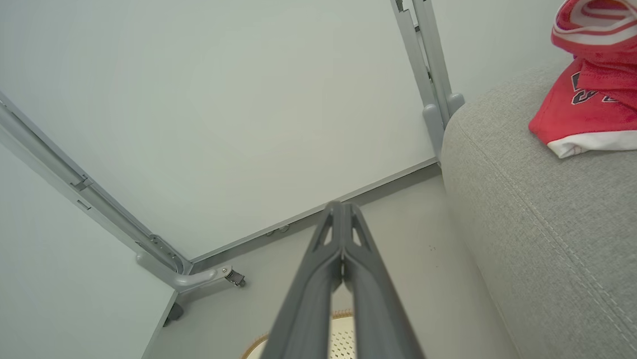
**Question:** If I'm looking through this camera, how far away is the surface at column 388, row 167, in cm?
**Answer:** 80.0cm

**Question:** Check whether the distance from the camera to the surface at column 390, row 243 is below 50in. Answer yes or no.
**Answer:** yes

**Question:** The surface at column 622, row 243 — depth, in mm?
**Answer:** 170mm

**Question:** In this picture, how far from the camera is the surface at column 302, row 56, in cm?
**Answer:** 65.2cm

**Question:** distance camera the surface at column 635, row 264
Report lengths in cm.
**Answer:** 15.9cm

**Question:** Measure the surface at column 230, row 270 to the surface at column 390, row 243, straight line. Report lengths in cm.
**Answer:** 49.8cm

